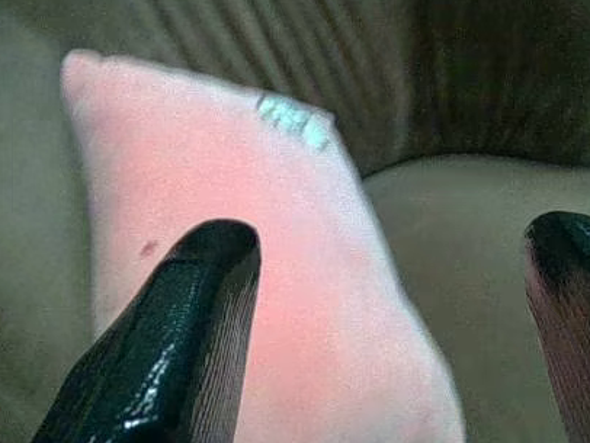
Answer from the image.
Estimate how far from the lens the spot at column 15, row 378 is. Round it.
38 centimeters
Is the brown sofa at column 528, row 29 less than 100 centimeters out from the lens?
yes
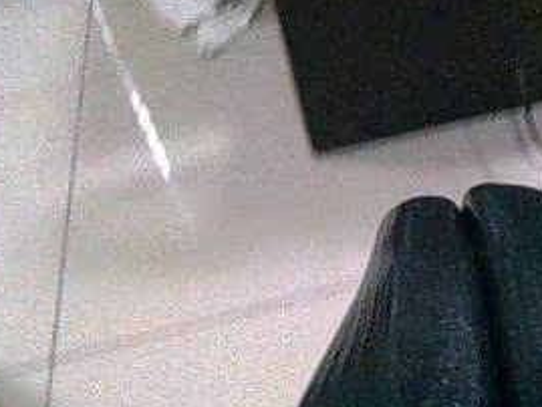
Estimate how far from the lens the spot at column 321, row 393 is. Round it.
7 centimeters
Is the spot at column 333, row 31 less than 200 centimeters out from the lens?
yes
